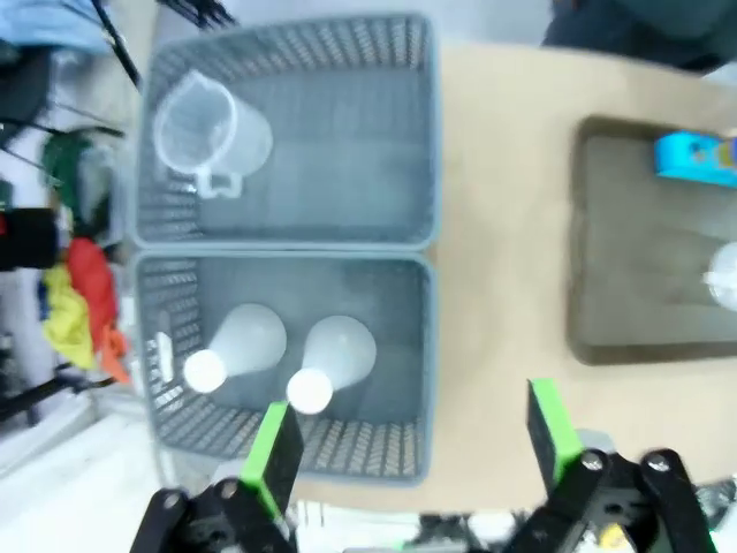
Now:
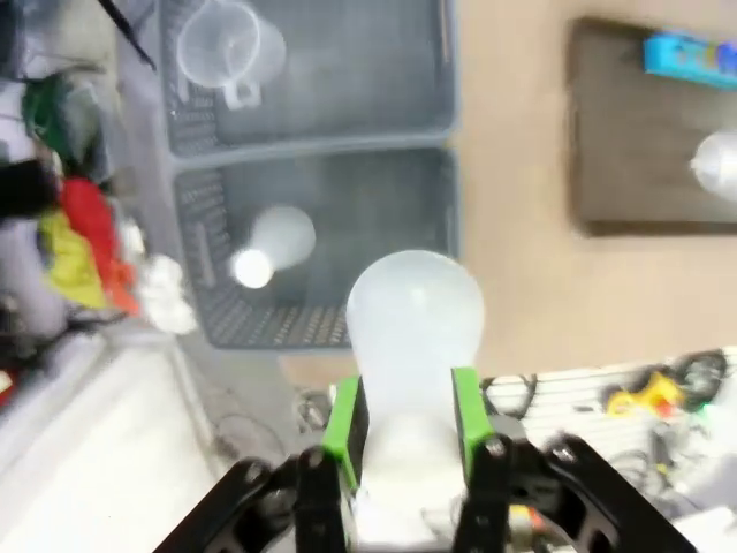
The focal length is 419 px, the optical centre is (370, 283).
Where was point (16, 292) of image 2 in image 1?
[13, 333]
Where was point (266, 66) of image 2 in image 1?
[245, 154]
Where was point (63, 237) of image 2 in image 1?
[63, 293]
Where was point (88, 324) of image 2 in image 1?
[74, 380]
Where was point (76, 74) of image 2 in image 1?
[95, 133]
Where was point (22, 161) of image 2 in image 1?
[32, 208]
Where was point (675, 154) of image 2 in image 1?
[687, 267]
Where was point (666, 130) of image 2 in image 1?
[677, 241]
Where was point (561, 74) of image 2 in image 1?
[564, 180]
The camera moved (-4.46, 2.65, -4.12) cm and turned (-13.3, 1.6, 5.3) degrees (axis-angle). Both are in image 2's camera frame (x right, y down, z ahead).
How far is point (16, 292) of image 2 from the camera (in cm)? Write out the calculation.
In image 1: (13, 333)
Lens distortion: too large to triangulate
Estimated depth ≈ 170.3 cm
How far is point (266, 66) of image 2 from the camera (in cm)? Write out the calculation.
In image 1: (245, 154)
Lens distortion: too large to triangulate
Estimated depth ≈ 41.8 cm
